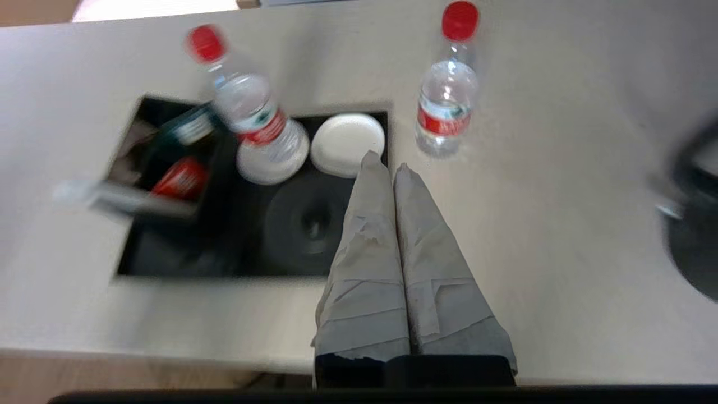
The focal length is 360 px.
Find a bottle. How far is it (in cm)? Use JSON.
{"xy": [450, 83], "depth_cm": 35.0}
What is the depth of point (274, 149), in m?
0.462
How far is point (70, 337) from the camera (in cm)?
44.9
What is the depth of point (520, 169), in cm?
44.3
